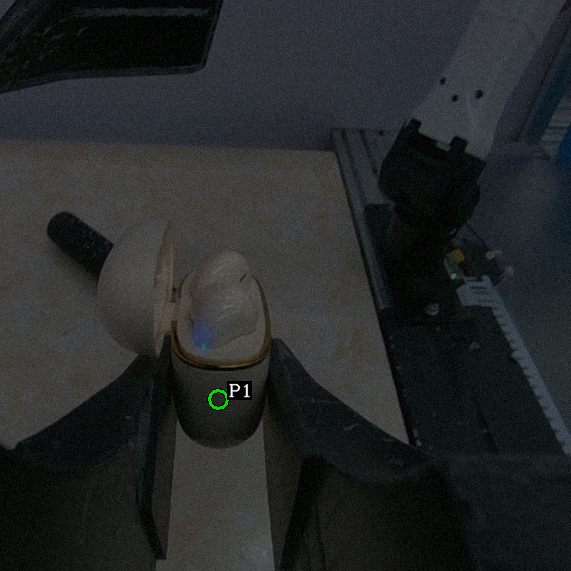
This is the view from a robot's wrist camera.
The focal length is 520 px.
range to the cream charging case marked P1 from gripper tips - 4.0 centimetres
